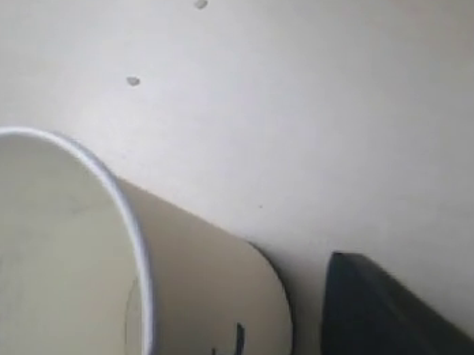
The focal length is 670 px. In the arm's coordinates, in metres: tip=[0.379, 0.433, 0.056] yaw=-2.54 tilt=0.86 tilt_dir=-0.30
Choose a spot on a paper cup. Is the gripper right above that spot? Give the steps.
Paper cup: at (145, 321)
Where the gripper would land: (184, 298)
Error right in the picture ~ 0.004 m
Error up in the picture ~ -0.004 m
Picture right, in the arm's axes = (cos(yaw), sin(yaw)) = (cos(-2.54), sin(-2.54)) = (-0.824, -0.566)
Picture up, in the arm's axes = (-sin(yaw), cos(yaw)) = (0.566, -0.824)
Move = error right * picture right + error up * picture up = 0.004 * (-0.824, -0.566) + (-0.004) * (0.566, -0.824) = (-0.006, 0.001) m
Goal = tip + move = (0.379, 0.433) + (-0.006, 0.001) = (0.373, 0.434) m
Distance to move = sqrt((-0.006)**2 + 0.001**2) = 0.006 m
Lined up (within 0.02 m)? 0.006 < 0.02, so yes
